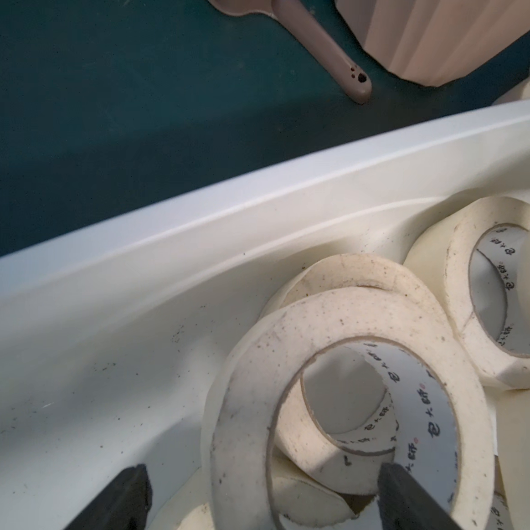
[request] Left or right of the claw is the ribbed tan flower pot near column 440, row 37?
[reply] right
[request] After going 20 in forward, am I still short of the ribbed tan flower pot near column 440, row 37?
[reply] No
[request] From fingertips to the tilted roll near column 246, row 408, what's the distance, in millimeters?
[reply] 16
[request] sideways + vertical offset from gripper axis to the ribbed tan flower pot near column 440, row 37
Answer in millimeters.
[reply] right by 112; up by 133
